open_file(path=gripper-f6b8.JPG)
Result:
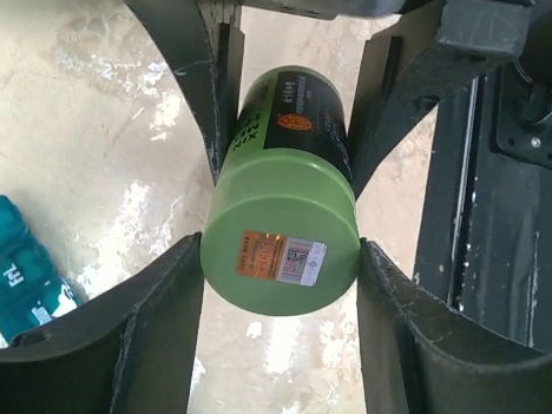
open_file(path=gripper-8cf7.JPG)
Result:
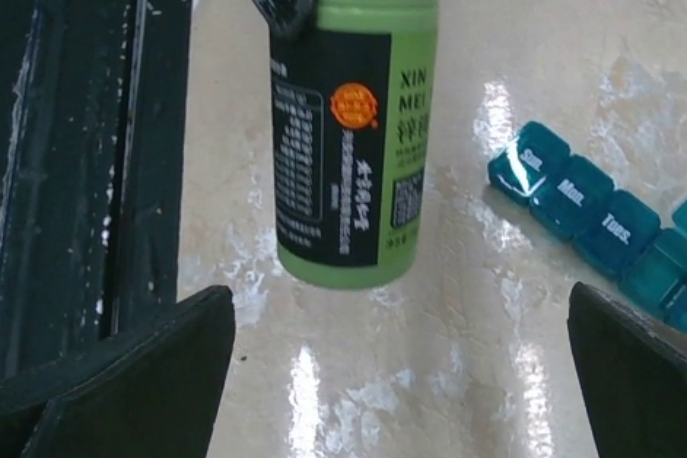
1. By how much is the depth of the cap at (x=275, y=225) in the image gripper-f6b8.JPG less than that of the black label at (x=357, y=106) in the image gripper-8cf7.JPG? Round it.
0.02 m
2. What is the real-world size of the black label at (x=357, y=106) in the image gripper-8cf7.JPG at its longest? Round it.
0.07 m
